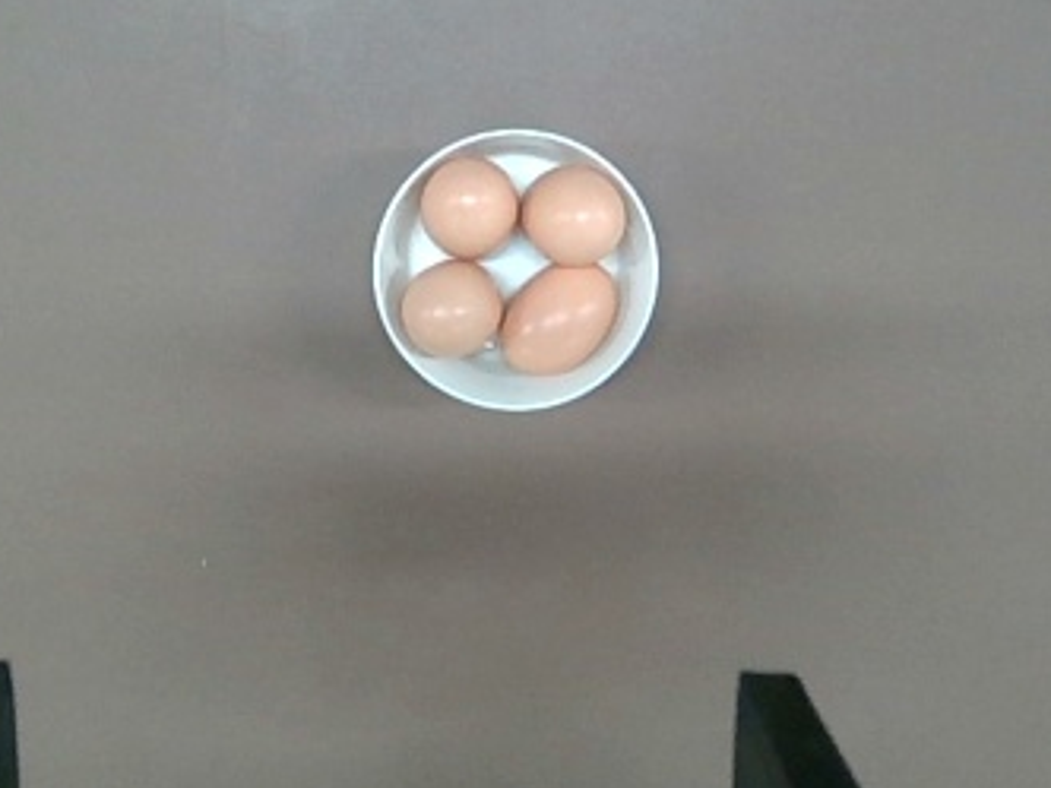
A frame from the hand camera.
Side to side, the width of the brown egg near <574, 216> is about 4.2 centimetres.
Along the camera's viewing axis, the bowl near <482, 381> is 53.0 centimetres out.
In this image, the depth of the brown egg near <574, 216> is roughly 50.2 centimetres.
